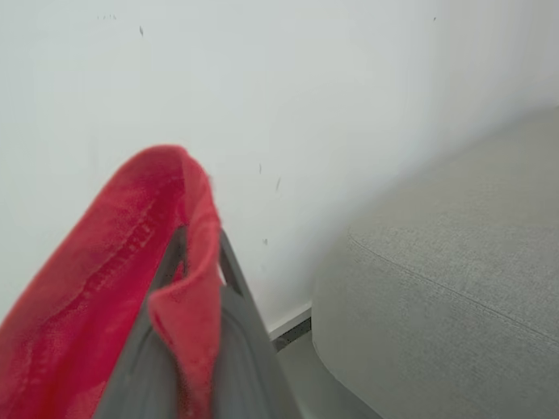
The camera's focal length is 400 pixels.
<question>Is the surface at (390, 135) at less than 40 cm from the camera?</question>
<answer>No</answer>
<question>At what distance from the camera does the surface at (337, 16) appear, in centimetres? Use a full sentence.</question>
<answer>The distance between the lens and the surface at (337, 16) is 63 cm.</answer>
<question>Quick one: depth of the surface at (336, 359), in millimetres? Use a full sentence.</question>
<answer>From where the picture was taken, the surface at (336, 359) is about 530 mm away.</answer>
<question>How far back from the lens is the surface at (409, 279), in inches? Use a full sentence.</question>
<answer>In camera coordinates, the surface at (409, 279) has a depth of 19 in.</answer>
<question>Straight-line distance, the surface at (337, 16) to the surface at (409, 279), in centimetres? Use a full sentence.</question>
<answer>The actual distance between the surface at (337, 16) and the surface at (409, 279) is close to 41 cm.</answer>
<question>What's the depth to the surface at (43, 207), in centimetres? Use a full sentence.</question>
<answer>The camera sees the surface at (43, 207) at a depth of 39 cm.</answer>
